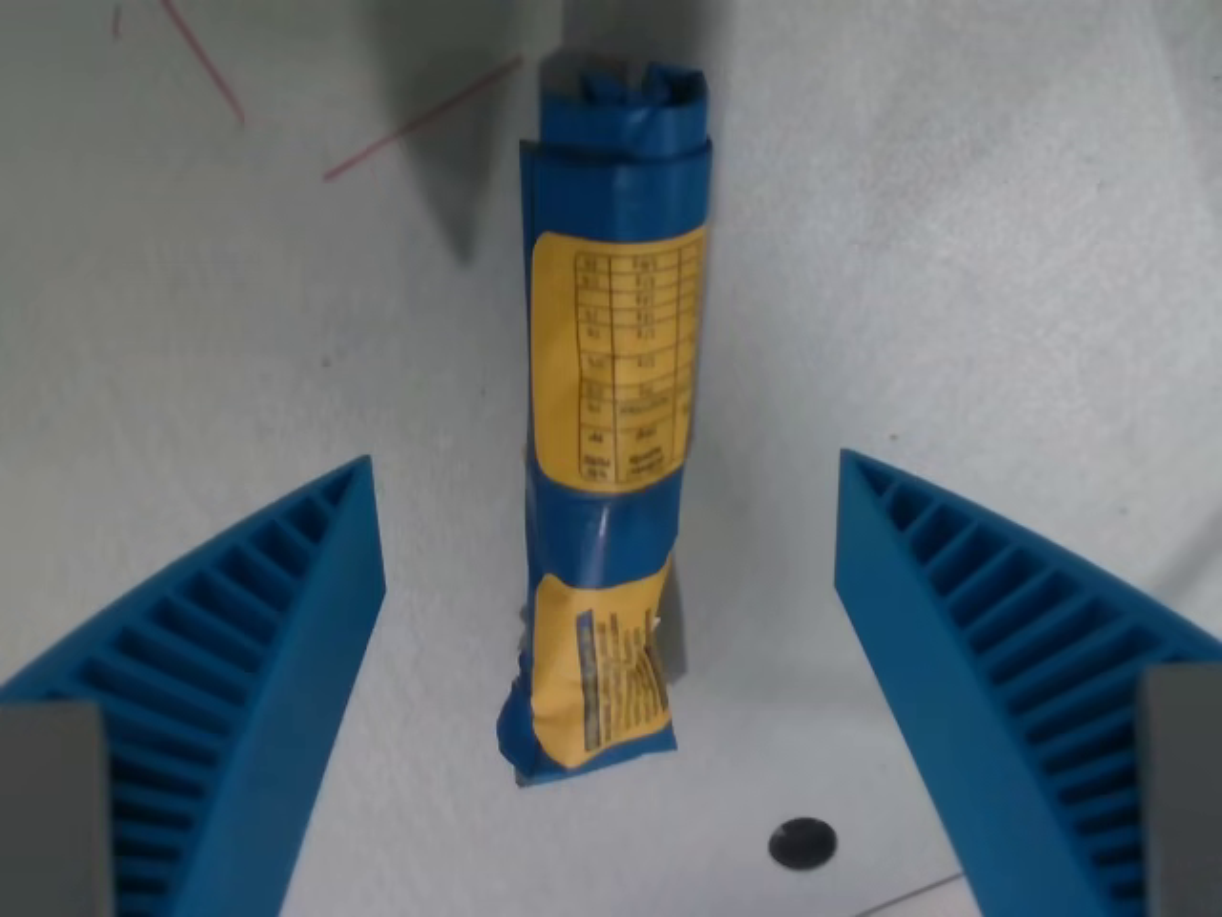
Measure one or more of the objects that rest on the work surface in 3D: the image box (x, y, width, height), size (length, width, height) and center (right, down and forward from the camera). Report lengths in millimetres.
- blue yellow snack wrapper: [498, 65, 214, 718], [148, 36, 36], [-3, -1, 237] mm

